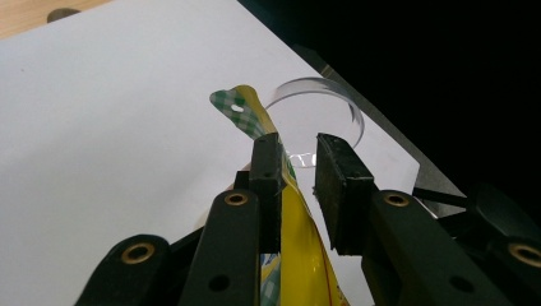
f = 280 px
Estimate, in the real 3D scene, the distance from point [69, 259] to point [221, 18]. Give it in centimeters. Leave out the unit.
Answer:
37.1
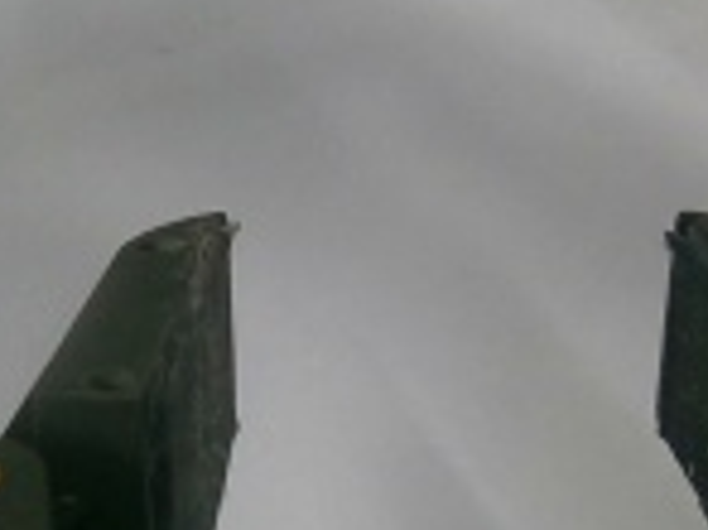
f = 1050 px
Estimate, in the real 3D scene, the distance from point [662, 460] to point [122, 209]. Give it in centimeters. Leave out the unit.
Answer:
11.8
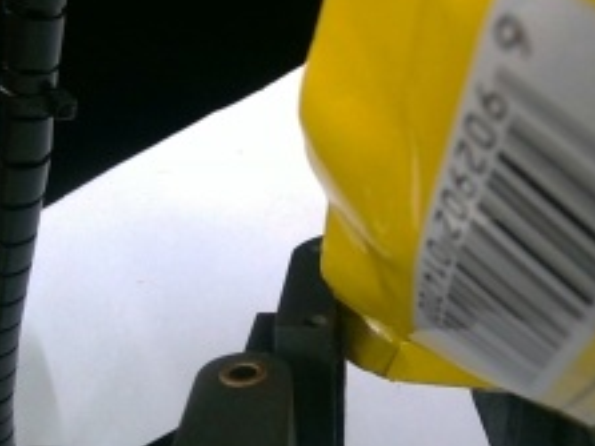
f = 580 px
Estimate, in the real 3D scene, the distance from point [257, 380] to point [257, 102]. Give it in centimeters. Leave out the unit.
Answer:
34.1
